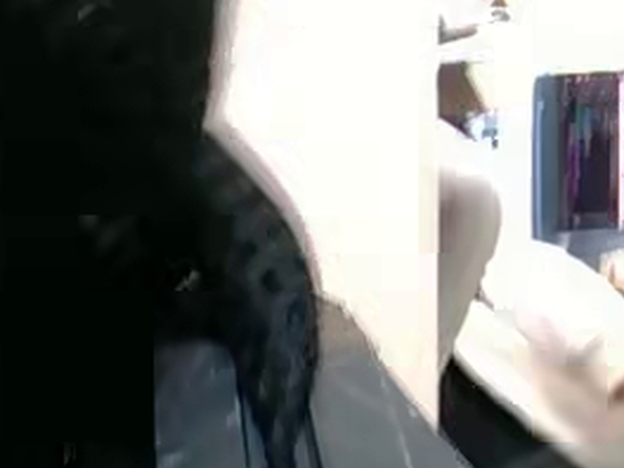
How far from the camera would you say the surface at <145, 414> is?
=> 6.3 centimetres
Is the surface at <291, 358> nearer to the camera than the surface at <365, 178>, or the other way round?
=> The surface at <291, 358>
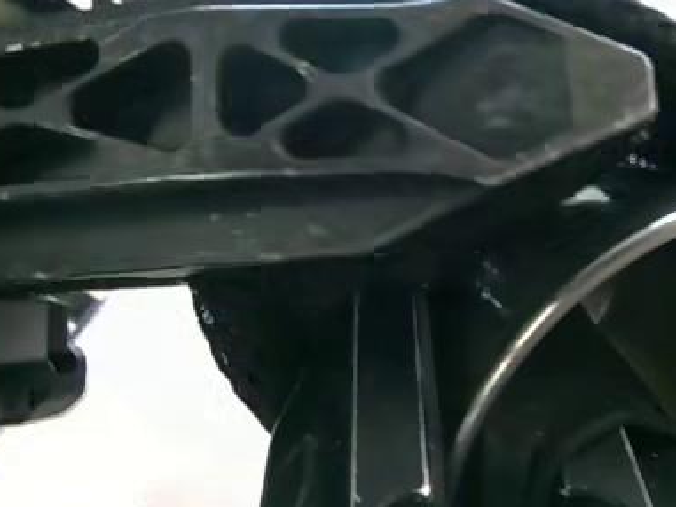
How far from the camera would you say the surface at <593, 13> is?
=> 7.2 centimetres
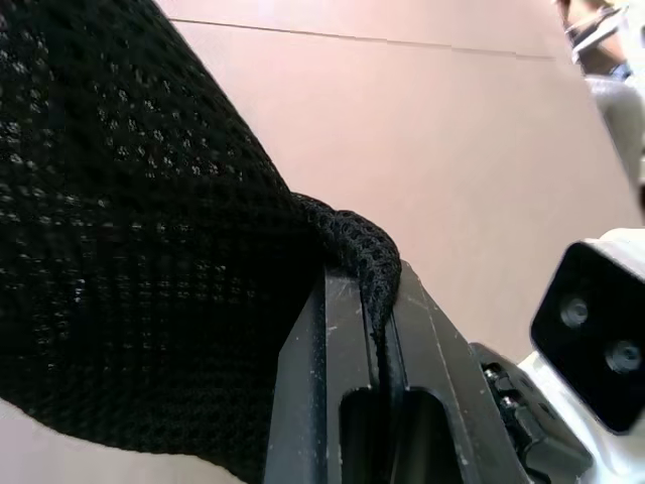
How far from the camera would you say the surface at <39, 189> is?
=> 6.5 centimetres
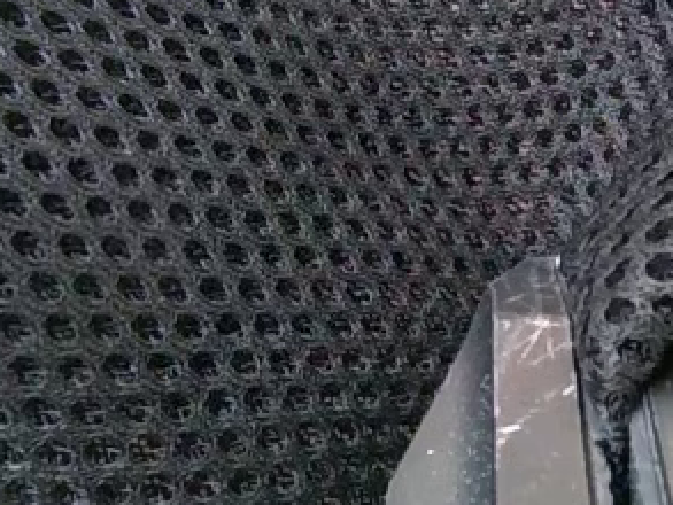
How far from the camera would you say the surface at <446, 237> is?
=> 11.3 centimetres
